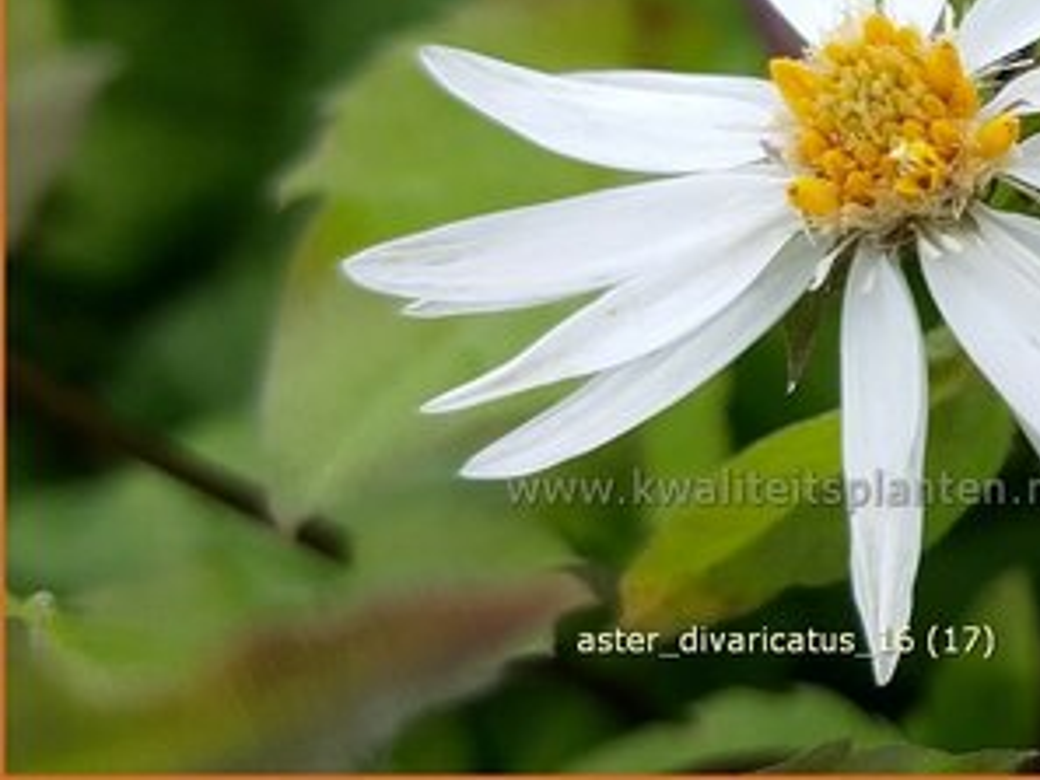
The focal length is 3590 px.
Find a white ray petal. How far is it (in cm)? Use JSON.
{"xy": [884, 449], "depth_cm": 8.4}
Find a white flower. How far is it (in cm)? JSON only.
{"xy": [901, 183], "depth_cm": 8.9}
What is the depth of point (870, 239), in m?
0.089
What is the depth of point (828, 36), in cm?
9.3
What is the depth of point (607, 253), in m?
0.088
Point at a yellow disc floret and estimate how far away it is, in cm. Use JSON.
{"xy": [887, 131], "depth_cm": 9.0}
